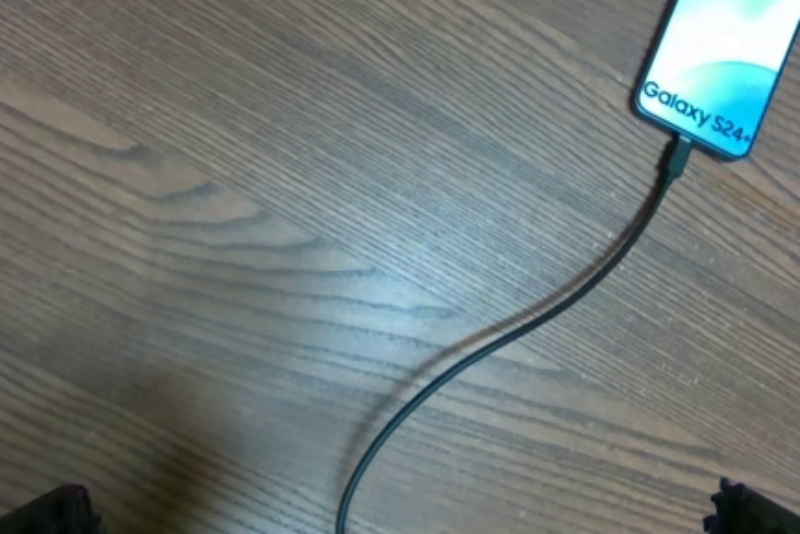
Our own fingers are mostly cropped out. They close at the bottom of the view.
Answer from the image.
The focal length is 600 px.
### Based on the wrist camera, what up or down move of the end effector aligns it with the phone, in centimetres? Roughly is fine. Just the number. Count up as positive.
7

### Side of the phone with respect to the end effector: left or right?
right

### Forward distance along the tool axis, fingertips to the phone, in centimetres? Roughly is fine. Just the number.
30

